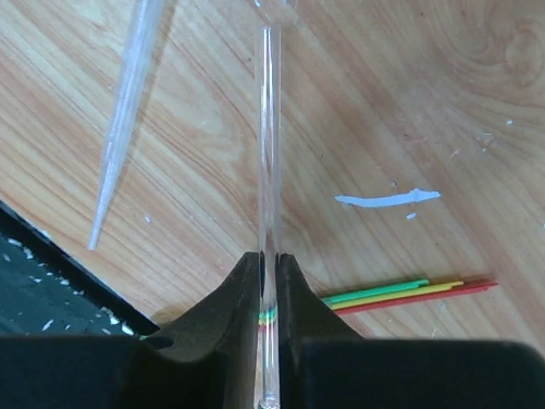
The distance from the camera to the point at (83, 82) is 0.135 m.
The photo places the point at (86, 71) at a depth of 0.133 m.
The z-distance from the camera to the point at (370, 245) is 0.151 m.
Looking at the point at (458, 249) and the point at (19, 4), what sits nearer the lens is the point at (19, 4).
